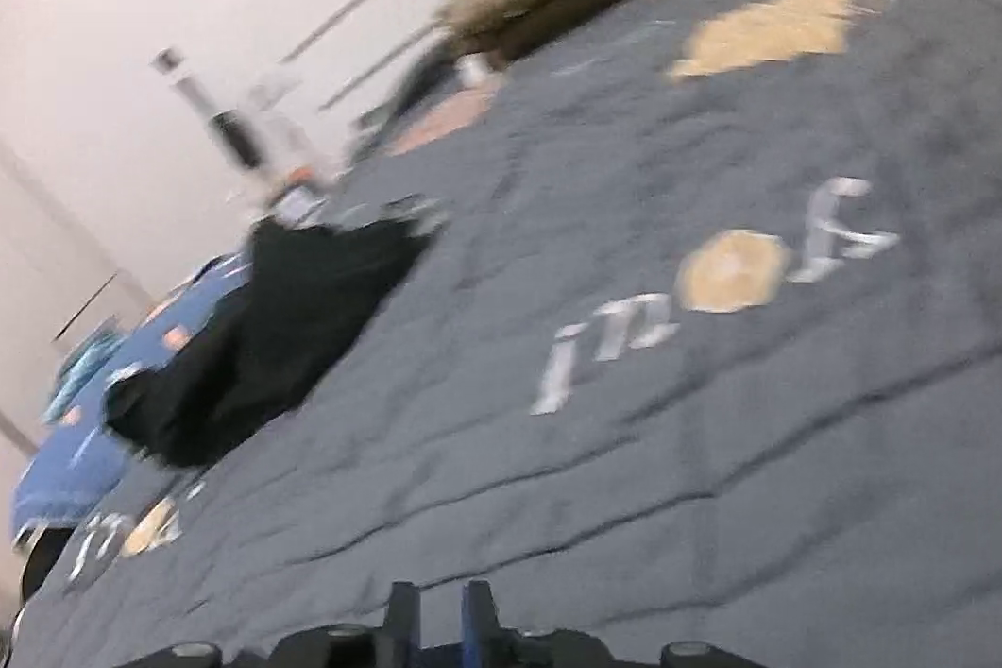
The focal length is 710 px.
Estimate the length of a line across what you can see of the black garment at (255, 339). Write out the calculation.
Physical size ≈ 28.9 cm
Endpoints: (153, 452), (356, 230)
Size in pixels = √((356 - 153)² + (452 - 230)²) = 301 px
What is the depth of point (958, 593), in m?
0.158
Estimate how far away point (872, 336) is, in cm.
24.1
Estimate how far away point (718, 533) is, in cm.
23.7
